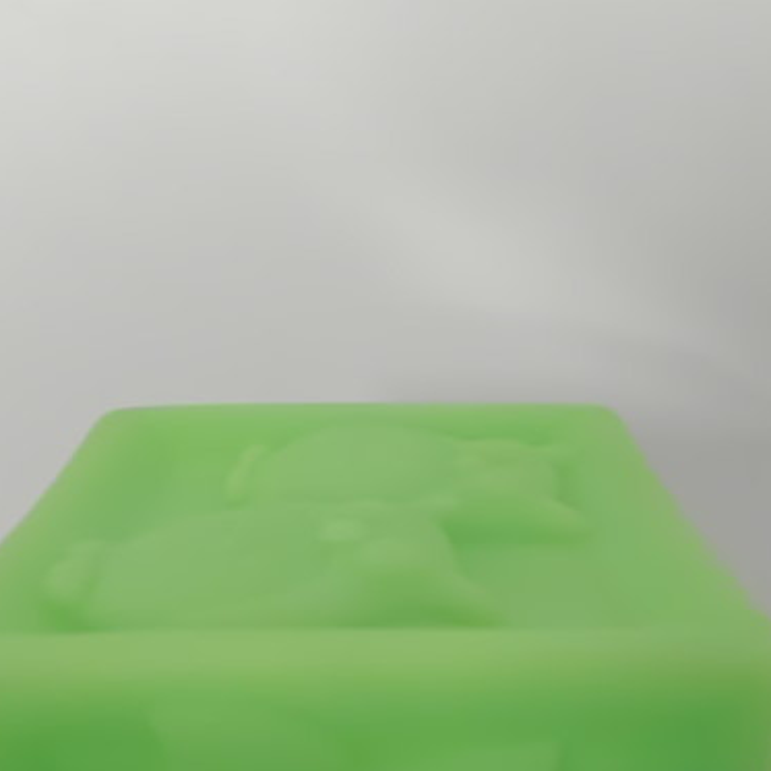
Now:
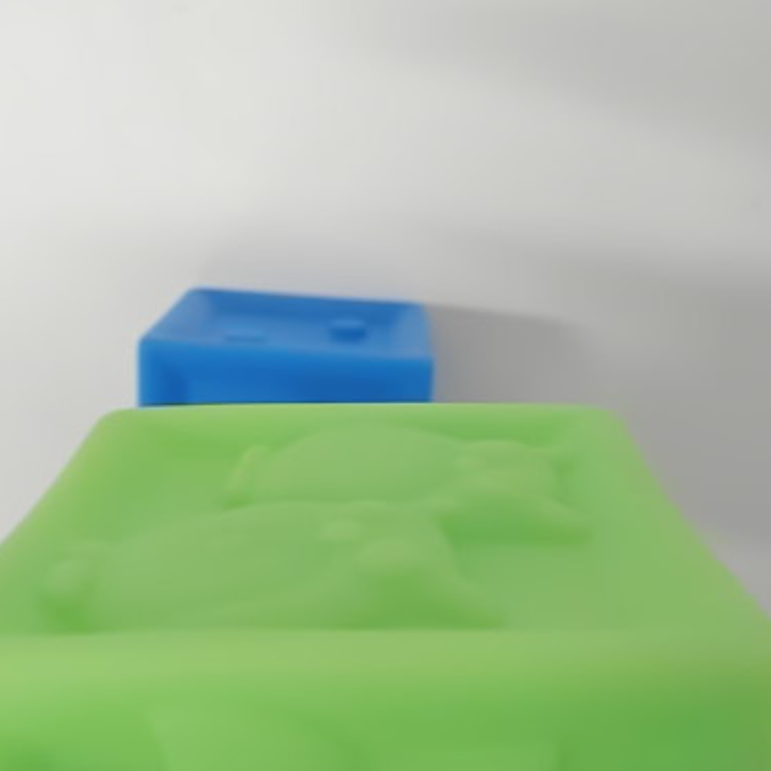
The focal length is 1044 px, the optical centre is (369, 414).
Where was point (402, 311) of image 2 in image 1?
out of view
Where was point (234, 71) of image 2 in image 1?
out of view
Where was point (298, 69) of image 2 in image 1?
out of view
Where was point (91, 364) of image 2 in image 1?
out of view
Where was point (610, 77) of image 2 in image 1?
out of view
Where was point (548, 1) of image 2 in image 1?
out of view
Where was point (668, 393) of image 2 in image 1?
out of view
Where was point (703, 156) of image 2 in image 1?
out of view
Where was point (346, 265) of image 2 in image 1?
out of view
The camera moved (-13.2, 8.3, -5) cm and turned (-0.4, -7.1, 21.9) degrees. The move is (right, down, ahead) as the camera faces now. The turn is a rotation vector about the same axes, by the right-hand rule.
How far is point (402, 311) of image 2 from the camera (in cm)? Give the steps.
Same point in image 1: out of view, so can't triangulate
Estimated depth ≈ 23.5 cm
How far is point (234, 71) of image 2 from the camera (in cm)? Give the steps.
Same point in image 1: out of view, so can't triangulate
Estimated depth ≈ 22.6 cm
